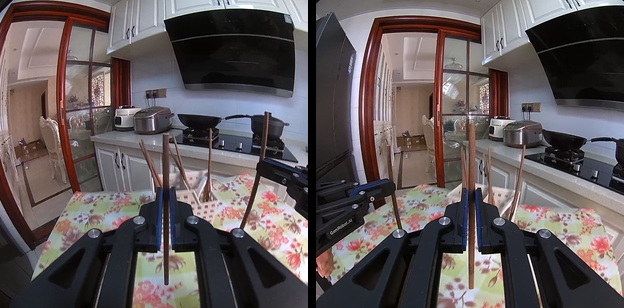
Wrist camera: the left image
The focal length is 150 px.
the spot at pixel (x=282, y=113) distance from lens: 0.786 m
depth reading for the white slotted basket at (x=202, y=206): 0.298 m
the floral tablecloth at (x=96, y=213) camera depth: 0.428 m
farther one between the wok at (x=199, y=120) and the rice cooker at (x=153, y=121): the rice cooker
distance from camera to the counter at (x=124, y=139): 1.046 m
